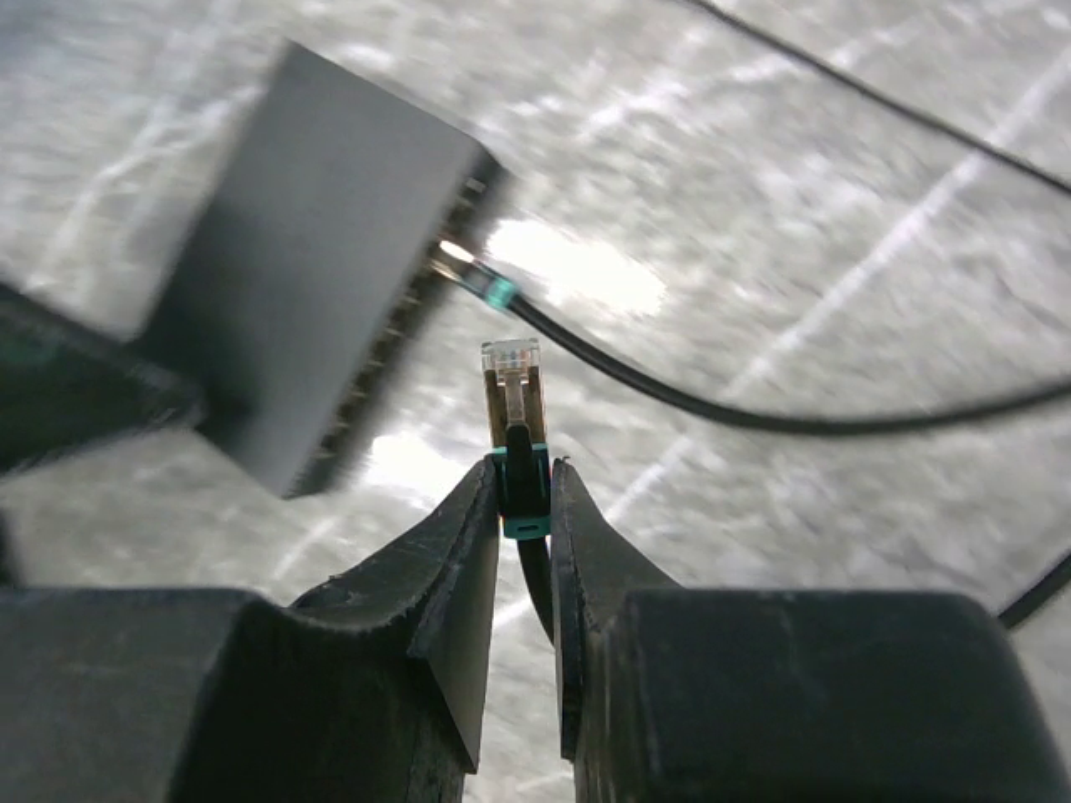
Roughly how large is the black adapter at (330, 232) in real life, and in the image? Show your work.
Actual span ≈ 15.6 cm
Edge pixels: (218, 445), (401, 99)
Span in pixels = √((401 - 218)² + (445 - 99)²) = 391 px
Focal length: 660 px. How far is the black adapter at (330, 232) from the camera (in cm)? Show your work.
Distance = focal length × actual span / span in pixels = 660 × 15.6 / 391 = 26.3 cm
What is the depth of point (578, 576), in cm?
8.5
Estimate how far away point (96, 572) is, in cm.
31.5
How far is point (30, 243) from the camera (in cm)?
32.9
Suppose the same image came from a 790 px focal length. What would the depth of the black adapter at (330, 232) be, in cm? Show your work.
Distance = focal length × actual span / span in pixels = 790 × 15.6 / 391 = 31.5 cm
